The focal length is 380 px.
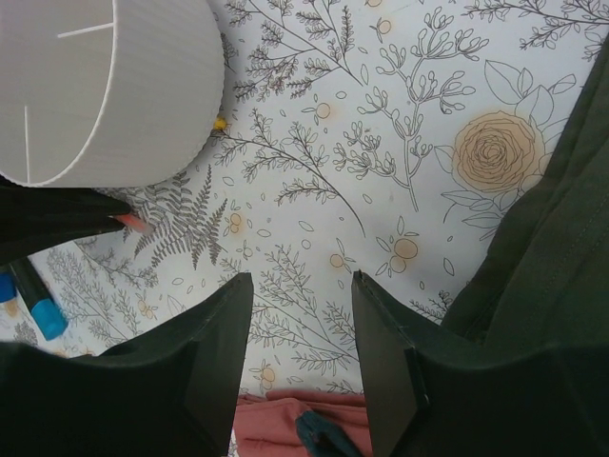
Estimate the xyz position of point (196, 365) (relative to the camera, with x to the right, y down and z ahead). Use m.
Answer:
(-0.022, 0.027, 0.075)

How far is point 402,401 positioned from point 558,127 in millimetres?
158

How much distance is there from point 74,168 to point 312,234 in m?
0.134

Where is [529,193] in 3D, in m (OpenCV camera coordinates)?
(0.100, -0.017, 0.164)

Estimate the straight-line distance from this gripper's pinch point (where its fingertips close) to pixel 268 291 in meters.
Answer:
0.106

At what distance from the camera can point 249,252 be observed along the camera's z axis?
25.5 centimetres

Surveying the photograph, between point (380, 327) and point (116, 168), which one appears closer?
point (380, 327)

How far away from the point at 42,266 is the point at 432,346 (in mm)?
420

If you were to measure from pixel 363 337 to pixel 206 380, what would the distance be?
57 mm

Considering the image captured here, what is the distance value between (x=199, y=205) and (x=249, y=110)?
0.077 meters

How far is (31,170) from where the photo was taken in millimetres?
204

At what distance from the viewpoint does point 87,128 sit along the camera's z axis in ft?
0.711

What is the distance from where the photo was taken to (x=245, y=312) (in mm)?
132

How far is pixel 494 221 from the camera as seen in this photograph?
0.607 ft

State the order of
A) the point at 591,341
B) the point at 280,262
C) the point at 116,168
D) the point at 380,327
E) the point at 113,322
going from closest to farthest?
the point at 380,327, the point at 591,341, the point at 116,168, the point at 280,262, the point at 113,322

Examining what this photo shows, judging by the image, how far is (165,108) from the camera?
201mm

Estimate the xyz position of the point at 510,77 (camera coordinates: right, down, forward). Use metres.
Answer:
(0.098, -0.074, 0.176)

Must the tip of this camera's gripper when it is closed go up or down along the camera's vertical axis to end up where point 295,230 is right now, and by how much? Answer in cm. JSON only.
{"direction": "up", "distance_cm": 2.0}

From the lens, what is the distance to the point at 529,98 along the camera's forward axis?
6.82 inches

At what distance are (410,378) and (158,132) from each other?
0.190 meters

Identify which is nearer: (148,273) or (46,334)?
(148,273)

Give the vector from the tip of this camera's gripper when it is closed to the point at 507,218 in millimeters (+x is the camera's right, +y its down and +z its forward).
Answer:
(91, -25, 15)

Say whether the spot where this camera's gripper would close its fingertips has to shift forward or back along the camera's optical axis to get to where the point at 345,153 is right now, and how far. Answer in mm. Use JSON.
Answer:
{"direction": "forward", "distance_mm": 68}

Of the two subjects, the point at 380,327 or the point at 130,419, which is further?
the point at 380,327

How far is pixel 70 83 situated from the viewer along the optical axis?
7.79 inches

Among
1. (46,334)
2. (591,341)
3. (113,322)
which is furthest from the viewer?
(46,334)

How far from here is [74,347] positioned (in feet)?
1.191
